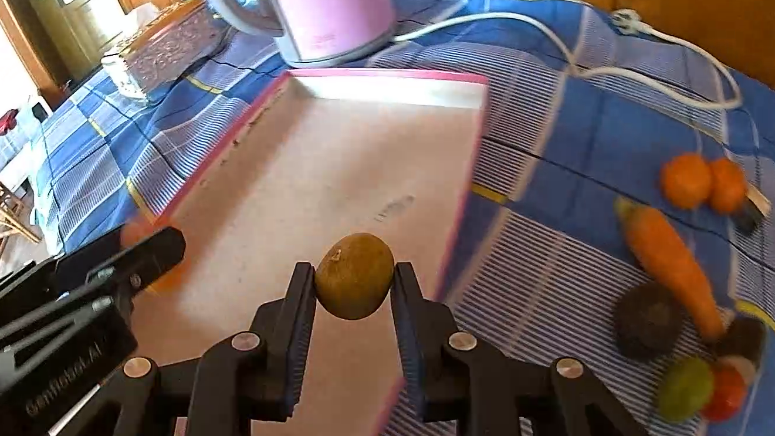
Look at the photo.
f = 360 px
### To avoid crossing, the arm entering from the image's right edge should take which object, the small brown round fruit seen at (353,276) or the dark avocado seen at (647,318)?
the dark avocado

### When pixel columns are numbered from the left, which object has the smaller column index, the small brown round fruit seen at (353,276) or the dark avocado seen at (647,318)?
the small brown round fruit

